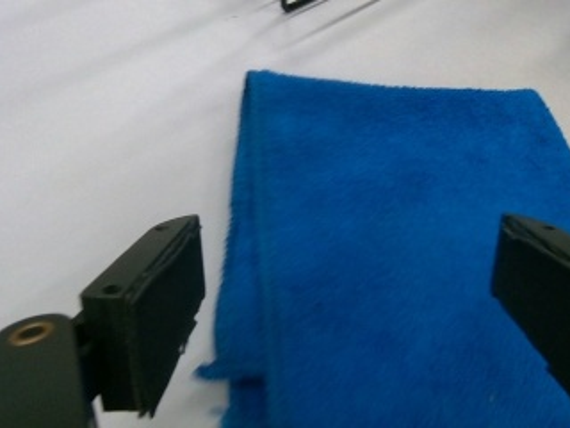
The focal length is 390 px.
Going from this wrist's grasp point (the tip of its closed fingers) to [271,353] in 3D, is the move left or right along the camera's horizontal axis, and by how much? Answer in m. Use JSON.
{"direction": "left", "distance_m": 0.020}

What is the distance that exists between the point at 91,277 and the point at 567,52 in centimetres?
29.5

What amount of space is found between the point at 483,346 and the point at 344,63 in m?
0.165

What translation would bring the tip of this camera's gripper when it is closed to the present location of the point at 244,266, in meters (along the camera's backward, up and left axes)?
(-0.027, -0.011, 0.030)

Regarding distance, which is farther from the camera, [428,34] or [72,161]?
[428,34]

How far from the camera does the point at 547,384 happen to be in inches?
4.82

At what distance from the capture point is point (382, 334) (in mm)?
130

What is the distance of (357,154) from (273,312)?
78mm

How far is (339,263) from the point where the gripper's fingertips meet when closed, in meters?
0.031

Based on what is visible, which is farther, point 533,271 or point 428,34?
point 428,34

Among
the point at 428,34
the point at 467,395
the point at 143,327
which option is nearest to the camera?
the point at 143,327

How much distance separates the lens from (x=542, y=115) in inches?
7.35

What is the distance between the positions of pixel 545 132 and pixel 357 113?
0.095 m

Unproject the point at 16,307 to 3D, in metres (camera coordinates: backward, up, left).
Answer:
(-0.148, -0.035, 0.099)

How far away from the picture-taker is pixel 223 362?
12.4 centimetres

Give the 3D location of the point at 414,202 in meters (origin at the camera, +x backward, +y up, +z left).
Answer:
(-0.158, 0.005, -0.054)

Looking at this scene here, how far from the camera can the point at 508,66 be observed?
22.5cm

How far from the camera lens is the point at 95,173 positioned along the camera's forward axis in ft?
0.586

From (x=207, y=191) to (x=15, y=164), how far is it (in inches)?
3.46

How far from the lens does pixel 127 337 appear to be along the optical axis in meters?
0.066

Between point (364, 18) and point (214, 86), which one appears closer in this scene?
point (214, 86)

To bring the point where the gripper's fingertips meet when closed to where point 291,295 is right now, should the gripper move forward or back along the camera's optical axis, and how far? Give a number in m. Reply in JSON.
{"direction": "forward", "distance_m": 0.022}

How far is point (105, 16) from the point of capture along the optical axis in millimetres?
235

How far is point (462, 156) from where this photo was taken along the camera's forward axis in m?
0.172

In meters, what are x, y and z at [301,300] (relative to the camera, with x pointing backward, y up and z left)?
(-0.134, -0.030, -0.006)

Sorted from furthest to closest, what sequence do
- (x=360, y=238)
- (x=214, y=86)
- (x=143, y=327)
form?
(x=214, y=86) > (x=360, y=238) > (x=143, y=327)
